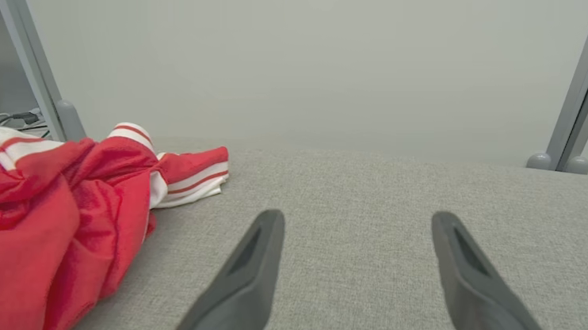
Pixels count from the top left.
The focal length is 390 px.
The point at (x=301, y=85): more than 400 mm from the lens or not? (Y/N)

Y

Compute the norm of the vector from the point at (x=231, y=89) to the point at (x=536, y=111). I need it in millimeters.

Close to 542 mm.

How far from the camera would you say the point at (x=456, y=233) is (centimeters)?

I'd say 8.7 cm.

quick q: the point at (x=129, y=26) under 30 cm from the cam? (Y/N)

N

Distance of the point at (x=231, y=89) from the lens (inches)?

30.1 in.

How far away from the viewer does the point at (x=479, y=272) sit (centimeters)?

Around 7.4 cm.

